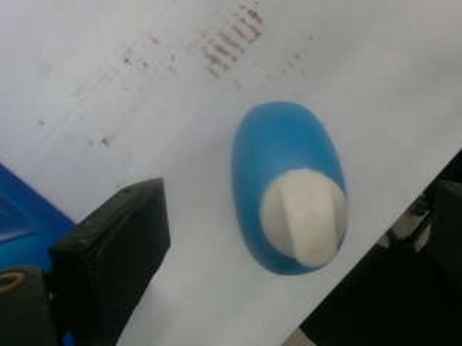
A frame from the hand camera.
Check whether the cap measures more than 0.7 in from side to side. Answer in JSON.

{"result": true}

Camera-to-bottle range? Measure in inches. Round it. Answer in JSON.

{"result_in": 4}

